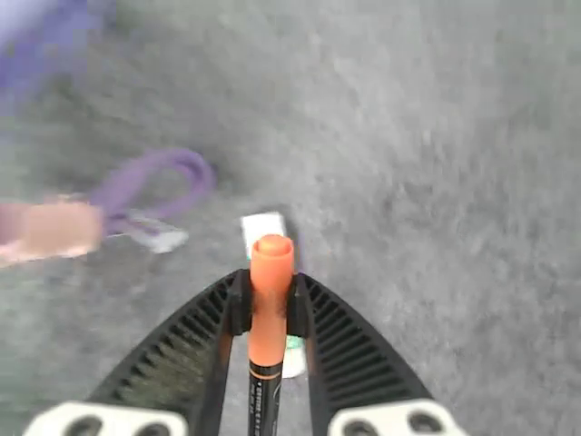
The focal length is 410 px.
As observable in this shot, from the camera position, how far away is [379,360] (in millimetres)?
96

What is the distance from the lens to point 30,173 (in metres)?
0.223

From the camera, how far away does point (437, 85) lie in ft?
0.707

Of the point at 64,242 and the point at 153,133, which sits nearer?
the point at 64,242

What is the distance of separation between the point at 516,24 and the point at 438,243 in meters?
0.121

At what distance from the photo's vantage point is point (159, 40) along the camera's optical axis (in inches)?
8.60

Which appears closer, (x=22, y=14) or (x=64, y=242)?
(x=64, y=242)

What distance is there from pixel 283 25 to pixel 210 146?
0.244 feet

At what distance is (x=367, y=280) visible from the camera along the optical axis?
220mm

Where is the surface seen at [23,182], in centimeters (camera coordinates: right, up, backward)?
(-15.0, 2.0, -22.3)

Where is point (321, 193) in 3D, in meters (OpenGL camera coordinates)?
(0.012, 0.013, -0.220)

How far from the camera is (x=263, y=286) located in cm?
12.3

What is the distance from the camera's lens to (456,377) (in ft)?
0.718

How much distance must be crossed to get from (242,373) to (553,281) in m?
0.173

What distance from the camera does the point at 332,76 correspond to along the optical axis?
0.217 metres

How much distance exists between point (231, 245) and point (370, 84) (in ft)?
0.372

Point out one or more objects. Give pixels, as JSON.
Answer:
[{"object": "white-and-green stick", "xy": [263, 228]}, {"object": "orange-capped marker", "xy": [271, 258]}]
